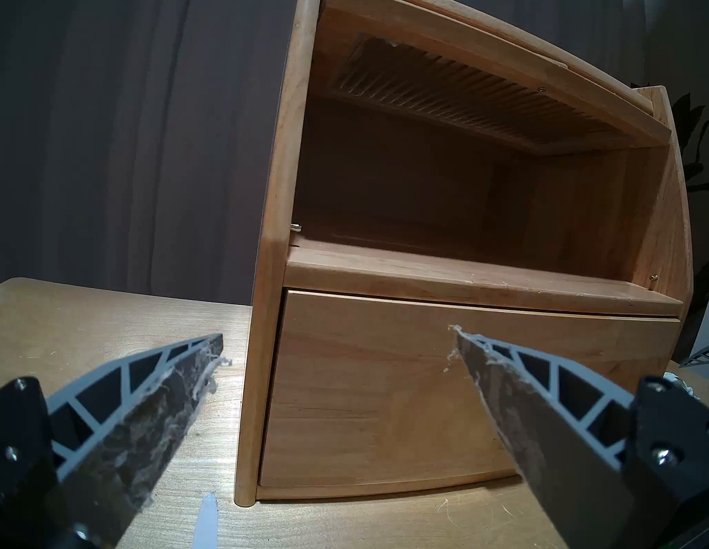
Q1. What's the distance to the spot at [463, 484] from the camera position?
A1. It's roughly 0.260 meters from the lens.

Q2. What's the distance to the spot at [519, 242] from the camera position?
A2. It's roughly 0.511 meters from the lens.

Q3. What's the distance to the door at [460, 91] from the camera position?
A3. It's roughly 0.298 meters from the lens.

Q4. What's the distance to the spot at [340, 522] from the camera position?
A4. It's roughly 0.214 meters from the lens.

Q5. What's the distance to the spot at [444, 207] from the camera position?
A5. It's roughly 0.573 meters from the lens.

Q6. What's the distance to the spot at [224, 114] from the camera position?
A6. It's roughly 0.837 meters from the lens.

